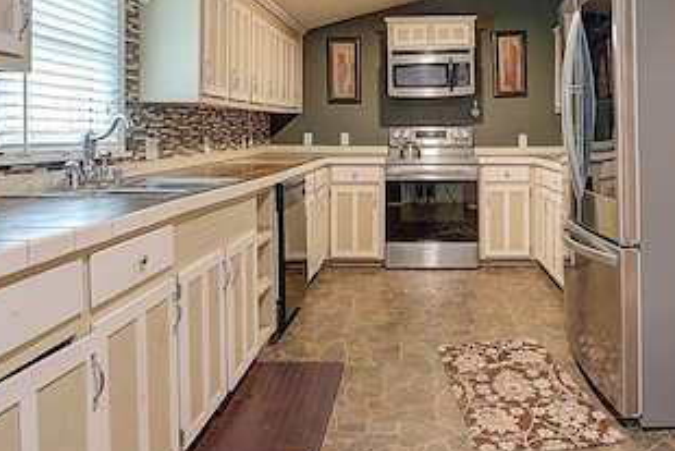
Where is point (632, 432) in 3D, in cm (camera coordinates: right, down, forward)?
(114, 79, 227)

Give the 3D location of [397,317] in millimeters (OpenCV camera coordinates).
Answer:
(391, 547, 3758)

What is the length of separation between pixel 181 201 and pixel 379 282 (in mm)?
2728

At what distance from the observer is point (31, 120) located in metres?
2.38

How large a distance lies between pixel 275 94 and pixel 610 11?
9.75 feet

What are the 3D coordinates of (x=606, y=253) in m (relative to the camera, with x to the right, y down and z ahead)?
(1.09, 0.11, 2.30)

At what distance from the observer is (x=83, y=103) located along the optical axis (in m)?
2.77

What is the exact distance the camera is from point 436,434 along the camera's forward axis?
2350mm

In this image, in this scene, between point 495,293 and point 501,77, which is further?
point 501,77

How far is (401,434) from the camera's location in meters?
2.37

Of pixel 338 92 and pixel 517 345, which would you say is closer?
pixel 517 345

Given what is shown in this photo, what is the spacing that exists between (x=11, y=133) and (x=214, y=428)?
132cm

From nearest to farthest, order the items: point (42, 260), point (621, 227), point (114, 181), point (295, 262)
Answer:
1. point (42, 260)
2. point (621, 227)
3. point (114, 181)
4. point (295, 262)

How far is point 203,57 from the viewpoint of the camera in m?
3.19

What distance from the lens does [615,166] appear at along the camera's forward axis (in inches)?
86.7

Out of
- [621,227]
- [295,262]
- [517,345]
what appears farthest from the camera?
[295,262]

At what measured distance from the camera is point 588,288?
2.56m

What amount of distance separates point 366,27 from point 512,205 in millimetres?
2180

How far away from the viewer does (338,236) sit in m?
5.10

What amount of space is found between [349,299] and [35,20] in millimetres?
2532

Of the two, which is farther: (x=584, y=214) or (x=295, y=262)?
(x=295, y=262)

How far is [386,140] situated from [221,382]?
3.45 meters

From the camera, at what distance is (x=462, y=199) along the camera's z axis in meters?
4.74
